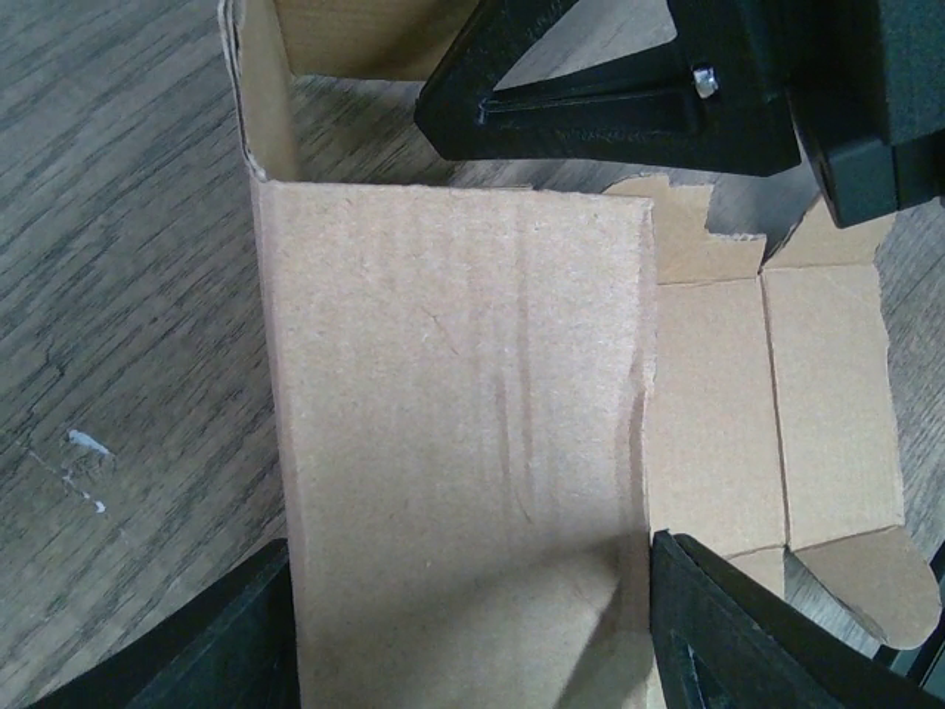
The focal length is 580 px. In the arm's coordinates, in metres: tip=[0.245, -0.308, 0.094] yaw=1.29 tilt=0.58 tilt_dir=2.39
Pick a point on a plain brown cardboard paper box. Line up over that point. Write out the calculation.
Plain brown cardboard paper box: at (461, 336)
Spot straight below the gripper: (482, 570)
Error right in the image ~ -0.009 m
Error up in the image ~ 0.037 m
Image right, in the arm's axes = (cos(yaw), sin(yaw)) = (cos(1.29), sin(1.29)) = (0.277, 0.961)
Image up, in the arm's axes = (-sin(yaw), cos(yaw)) = (-0.961, 0.277)
Move = error right * image right + error up * image up = -0.009 * (0.277, 0.961) + 0.037 * (-0.961, 0.277) = (-0.038, 0.002) m
Goal = tip + move = (0.245, -0.308) + (-0.038, 0.002) = (0.207, -0.306) m
Distance to move = sqrt((-0.038)**2 + 0.002**2) = 0.038 m
Lined up already (within 0.02 m)? 0.038 >= 0.02, so no
